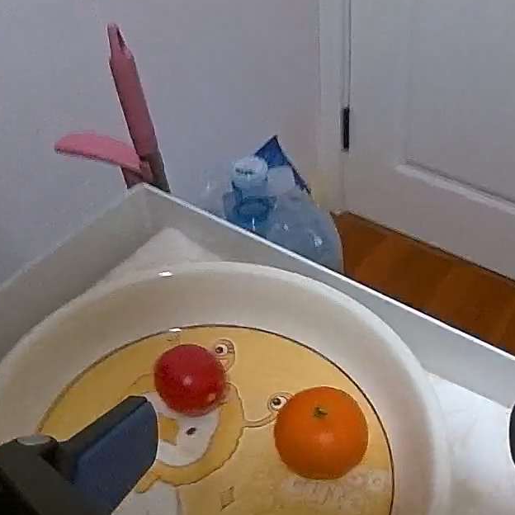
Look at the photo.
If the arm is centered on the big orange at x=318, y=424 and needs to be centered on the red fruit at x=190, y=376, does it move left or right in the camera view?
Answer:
Left.
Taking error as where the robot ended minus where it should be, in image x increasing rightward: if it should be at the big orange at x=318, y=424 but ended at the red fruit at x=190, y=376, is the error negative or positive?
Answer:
Negative.
